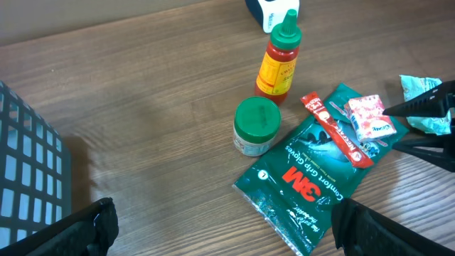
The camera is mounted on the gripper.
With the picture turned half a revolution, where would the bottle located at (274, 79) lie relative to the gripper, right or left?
Left
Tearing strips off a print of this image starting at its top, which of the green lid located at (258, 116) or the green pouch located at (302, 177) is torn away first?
The green lid
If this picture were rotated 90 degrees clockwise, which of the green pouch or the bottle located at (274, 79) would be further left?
The green pouch
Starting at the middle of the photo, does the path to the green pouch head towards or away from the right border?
Towards
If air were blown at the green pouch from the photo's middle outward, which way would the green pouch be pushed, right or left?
Right
